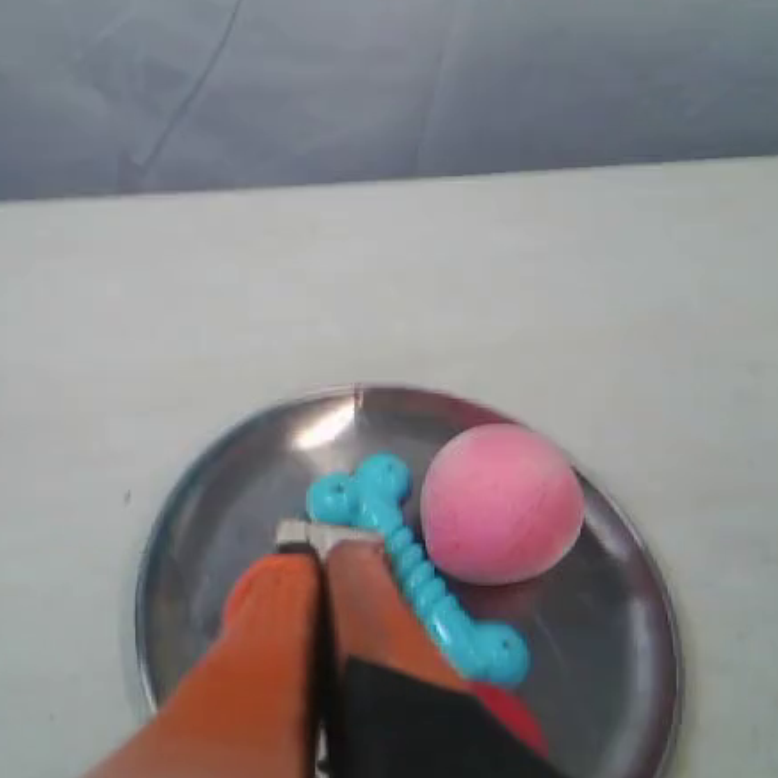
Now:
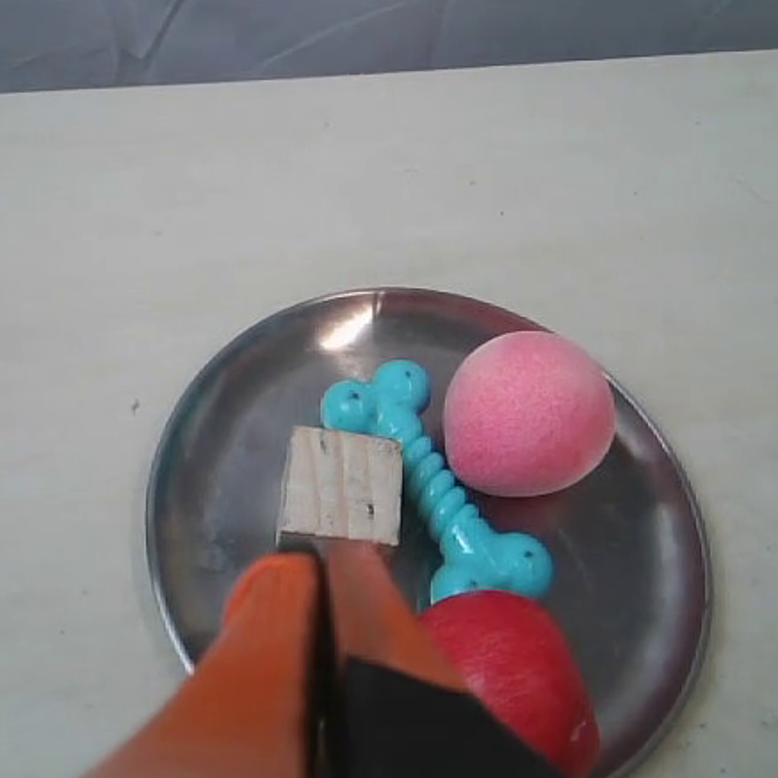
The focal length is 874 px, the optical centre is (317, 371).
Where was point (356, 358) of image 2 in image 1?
[340, 452]
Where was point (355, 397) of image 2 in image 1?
[339, 490]
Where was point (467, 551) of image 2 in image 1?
[447, 641]
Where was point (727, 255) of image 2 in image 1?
[692, 352]
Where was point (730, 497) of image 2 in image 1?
[700, 586]
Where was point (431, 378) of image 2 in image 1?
[412, 471]
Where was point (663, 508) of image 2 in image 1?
[635, 597]
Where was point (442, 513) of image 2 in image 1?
[422, 604]
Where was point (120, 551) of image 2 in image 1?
[110, 640]
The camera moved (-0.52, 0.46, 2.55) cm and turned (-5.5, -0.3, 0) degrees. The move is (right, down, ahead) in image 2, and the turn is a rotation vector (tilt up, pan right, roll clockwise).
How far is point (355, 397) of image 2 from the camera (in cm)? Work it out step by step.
Same point in image 1: (339, 490)
Lens distortion: small
With the camera's turn undone = (339, 490) rotated by (5.5, 0.3, 0) degrees = (343, 405)
Parallax in x = 343 − 355 = -12 px
Pixels from centre = 343 − 317 = 26 px
Depth = (focal length × move right − pixels from centre × move ahead) / parallax = (874 × (-0.52) − 26 × 2.55) / (-12) = (-454.48 − 66.3) / (-12) = -520.78 / (-12) = 43.4 cm
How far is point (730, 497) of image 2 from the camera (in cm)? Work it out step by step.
Same point in image 1: (700, 586)
Lens distortion: small
With the camera's turn undone = (700, 586) rotated by (5.5, 0.3, 0) degrees = (698, 499)
Parallax in x = 698 − 730 = -32 px
Pixels from centre = 698 − 317 = 381 px
Depth = (focal length × move right − pixels from centre × move ahead) / parallax = (874 × (-0.52) − 381 × 2.55) / (-32) = (-454.48 − 971.55) / (-32) = -1426.03 / (-32) = 44.6 cm
